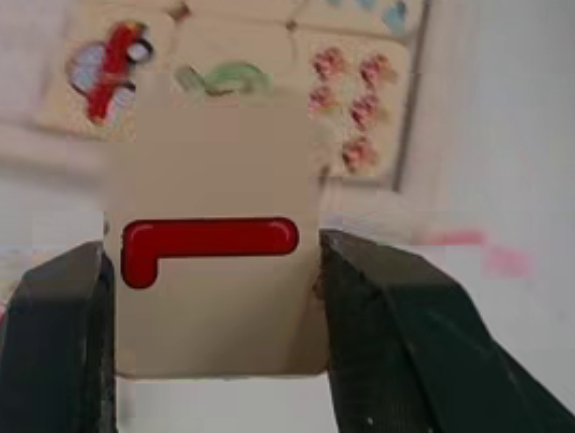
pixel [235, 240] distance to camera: 10 cm
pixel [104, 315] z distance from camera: 8 cm
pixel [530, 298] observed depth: 18 cm
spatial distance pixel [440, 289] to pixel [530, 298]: 10 cm
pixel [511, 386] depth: 7 cm
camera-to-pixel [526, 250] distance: 18 cm
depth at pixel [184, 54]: 19 cm
